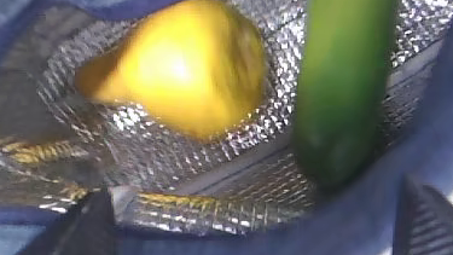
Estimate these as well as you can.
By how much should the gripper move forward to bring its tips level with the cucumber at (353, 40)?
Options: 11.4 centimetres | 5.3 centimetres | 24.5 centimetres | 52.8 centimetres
11.4 centimetres
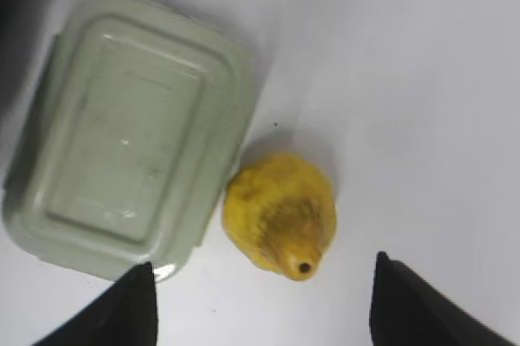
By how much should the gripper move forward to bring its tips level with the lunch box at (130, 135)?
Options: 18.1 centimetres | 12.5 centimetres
12.5 centimetres
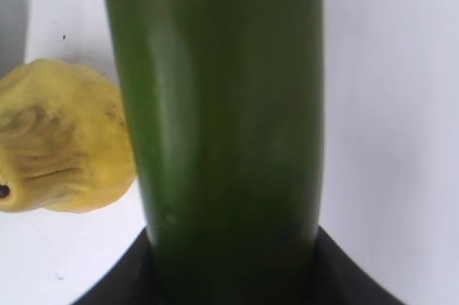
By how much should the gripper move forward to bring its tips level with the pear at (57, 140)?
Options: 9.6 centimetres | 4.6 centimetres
4.6 centimetres
